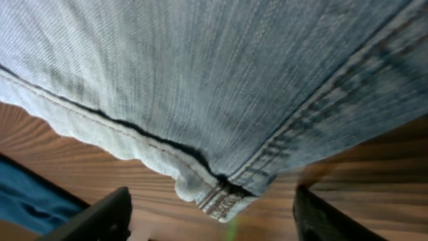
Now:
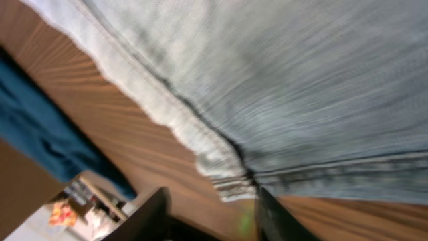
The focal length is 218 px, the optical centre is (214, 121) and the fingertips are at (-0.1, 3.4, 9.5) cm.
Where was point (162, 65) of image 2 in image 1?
[86, 97]
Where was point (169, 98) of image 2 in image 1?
[111, 126]
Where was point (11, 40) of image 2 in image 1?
out of view
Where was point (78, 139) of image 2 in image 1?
[55, 195]
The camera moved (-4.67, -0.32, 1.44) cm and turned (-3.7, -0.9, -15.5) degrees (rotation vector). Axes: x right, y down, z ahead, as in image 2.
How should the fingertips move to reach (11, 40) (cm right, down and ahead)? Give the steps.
In image 1: out of view, so can't triangulate
Depth ≈ 20.7 cm
Right of the camera ≈ -19.5 cm
Down from the camera ≈ -7.7 cm
Offset = (right, down, depth) − fingertips = (-19.5, -7.7, 20.7) − (-0.1, 3.4, 9.5) = (-19.4, -11.1, 11.2) cm
Is that point where the fingertips would close? no
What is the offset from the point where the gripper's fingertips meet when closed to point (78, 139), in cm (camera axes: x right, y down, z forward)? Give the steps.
In image 1: (55, 195)
Lens distortion: small
With the camera's turn undone = (55, 195) rotated by (3.7, 0.9, 15.5) degrees = (50, 136)
Disparity in x = 50 − 78 = -28 px
Pixels from centre = 50 − 214 = -164 px
Depth = (focal length × move right − pixels from centre × move ahead) ÷ disparity = (218 × (-4.67) − (-164) × 1.44) ÷ (-28) = (-1018.06 − (-236.16)) ÷ (-28) = -781.9 ÷ (-28) = 27.9 cm
Right of the camera ≈ -17.6 cm
Down from the camera ≈ 2.4 cm
Offset = (right, down, depth) − fingertips = (-17.6, 2.4, 27.9) − (-0.1, 3.4, 9.5) = (-17.5, -1.0, 18.4) cm
Is that point where the fingertips would close? no
